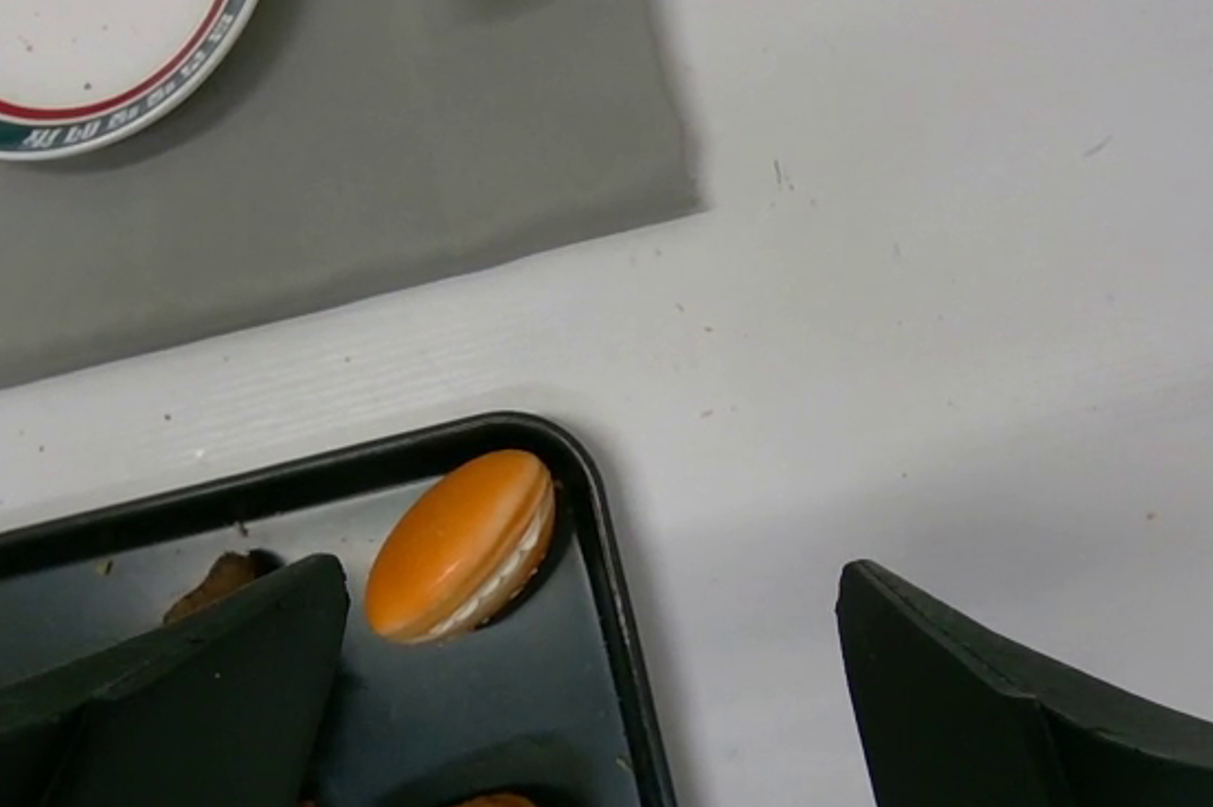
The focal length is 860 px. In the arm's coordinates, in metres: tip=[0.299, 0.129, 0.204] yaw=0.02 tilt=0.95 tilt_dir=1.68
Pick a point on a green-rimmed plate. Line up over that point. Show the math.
Green-rimmed plate: at (38, 53)
Going straight down, the gripper lands at: (669, 555)
Offset right in the picture: about -0.263 m
Offset up in the picture: about 0.209 m
Picture right, in the arm's axes = (cos(yaw), sin(yaw)) = (cos(0.02), sin(0.02)) = (1.000, 0.020)
Picture up, in the arm's axes = (-sin(yaw), cos(yaw)) = (-0.020, 1.000)
Move = offset right * picture right + offset up * picture up = -0.263 * (1.000, 0.020) + 0.209 * (-0.020, 1.000) = (-0.267, 0.204) m
New position = tip + move = (0.299, 0.129) + (-0.267, 0.204) = (0.032, 0.333) m
Distance to move = sqrt((-0.267)^2 + 0.204^2) = 0.336 m
Lined up before moving (within 0.02 m)? 0.336 >= 0.02, so no
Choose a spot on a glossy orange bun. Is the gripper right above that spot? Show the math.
Glossy orange bun: at (466, 547)
Going straight down, the gripper lands at: (669, 555)
Offset right in the picture: about -0.064 m
Offset up in the picture: about 0.003 m
Picture right, in the arm's axes = (cos(yaw), sin(yaw)) = (cos(0.02), sin(0.02)) = (1.000, 0.020)
Picture up, in the arm's axes = (-sin(yaw), cos(yaw)) = (-0.020, 1.000)
Move = offset right * picture right + offset up * picture up = -0.064 * (1.000, 0.020) + 0.003 * (-0.020, 1.000) = (-0.064, 0.002) m
New position = tip + move = (0.299, 0.129) + (-0.064, 0.002) = (0.235, 0.131) m
Distance to move = sqrt((-0.064)^2 + 0.002^2) = 0.064 m
Lined up (within 0.02 m)? 0.064 >= 0.02, so no
